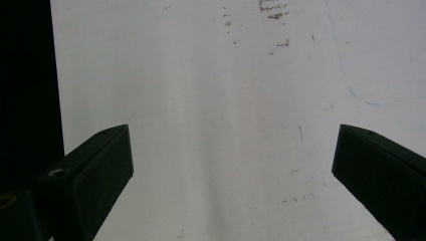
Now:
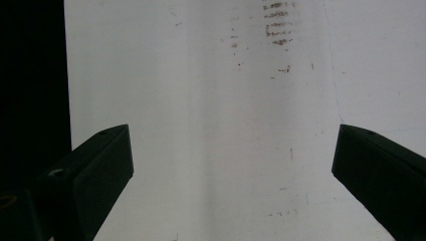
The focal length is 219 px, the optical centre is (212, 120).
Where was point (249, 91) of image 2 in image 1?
[248, 69]
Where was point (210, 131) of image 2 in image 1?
[209, 114]
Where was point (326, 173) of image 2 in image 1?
hidden
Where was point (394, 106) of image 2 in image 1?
[408, 73]
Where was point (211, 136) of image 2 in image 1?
[211, 119]
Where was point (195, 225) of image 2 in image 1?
[201, 218]
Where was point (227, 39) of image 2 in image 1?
[220, 18]
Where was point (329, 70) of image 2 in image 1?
[331, 41]
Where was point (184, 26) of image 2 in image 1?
[174, 9]
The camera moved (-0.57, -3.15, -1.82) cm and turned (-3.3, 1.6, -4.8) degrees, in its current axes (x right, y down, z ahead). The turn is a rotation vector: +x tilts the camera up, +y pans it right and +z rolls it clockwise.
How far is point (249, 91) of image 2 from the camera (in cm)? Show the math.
Match in image 1: (248, 69)
Lens distortion: small
Corrected for the turn = (248, 69) rotated by (3.3, -1.6, 4.8) degrees = (247, 59)
Parallax in y = 59 − 91 = -32 px
Pixels from centre = 59 − 120 = -61 px
Depth = (focal length × move down − pixels from centre × move ahead) ÷ parallax = (219 × (-3.15) − (-61) × (-1.82)) ÷ (-32) = (-689.85 − 111.02) ÷ (-32) = -800.87 ÷ (-32) = 25.0 cm
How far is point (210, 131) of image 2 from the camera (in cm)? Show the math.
Match in image 1: (209, 114)
Lens distortion: small
Corrected for the turn = (209, 114) rotated by (3.3, -1.6, 4.8) degrees = (204, 101)
Parallax in y = 101 − 131 = -30 px
Pixels from centre = 101 − 120 = -19 px
Depth = (focal length × move down − pixels from centre × move ahead) ÷ parallax = (219 × (-3.15) − (-19) × (-1.82)) ÷ (-30) = (-689.85 − 34.58) ÷ (-30) = -724.43 ÷ (-30) = 24.1 cm
